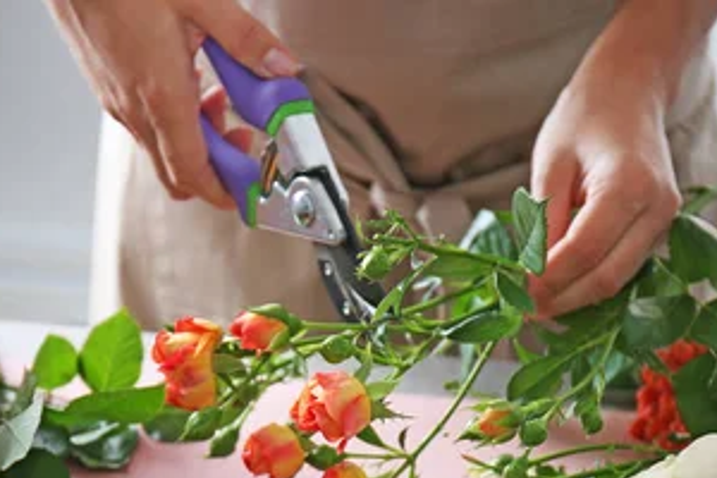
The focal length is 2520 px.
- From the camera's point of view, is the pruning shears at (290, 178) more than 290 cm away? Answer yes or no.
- no
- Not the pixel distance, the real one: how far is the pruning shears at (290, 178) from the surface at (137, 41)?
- 11 cm
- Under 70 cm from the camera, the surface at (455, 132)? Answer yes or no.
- no
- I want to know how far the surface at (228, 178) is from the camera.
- 125 cm
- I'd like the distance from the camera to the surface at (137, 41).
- 123 cm
